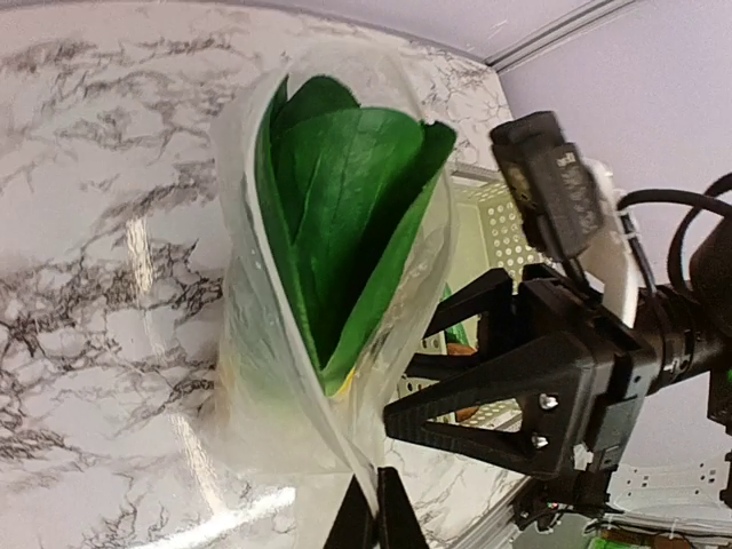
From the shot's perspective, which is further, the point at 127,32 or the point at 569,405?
the point at 127,32

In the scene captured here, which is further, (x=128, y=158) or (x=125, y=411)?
(x=128, y=158)

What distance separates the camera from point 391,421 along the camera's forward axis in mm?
142

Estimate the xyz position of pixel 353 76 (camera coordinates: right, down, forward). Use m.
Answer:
(-0.024, -0.254, 0.430)

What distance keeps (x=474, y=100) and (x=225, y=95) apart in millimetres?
422

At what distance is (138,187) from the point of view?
0.902 ft

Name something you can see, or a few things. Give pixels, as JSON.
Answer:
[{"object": "zipper strip", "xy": [319, 405]}, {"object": "bok choy", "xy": [343, 217]}]

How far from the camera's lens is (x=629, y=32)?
0.475m

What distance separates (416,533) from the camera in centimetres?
6.2

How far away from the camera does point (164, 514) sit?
0.243 m

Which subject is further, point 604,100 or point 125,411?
point 604,100

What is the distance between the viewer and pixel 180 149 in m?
0.299

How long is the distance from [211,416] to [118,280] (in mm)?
133

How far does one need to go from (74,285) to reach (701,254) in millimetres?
397

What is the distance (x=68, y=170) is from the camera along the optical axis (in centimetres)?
23.8

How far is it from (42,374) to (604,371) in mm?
343

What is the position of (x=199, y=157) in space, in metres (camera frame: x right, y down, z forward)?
(-0.155, -0.112, 0.310)

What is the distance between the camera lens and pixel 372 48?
45.9 centimetres
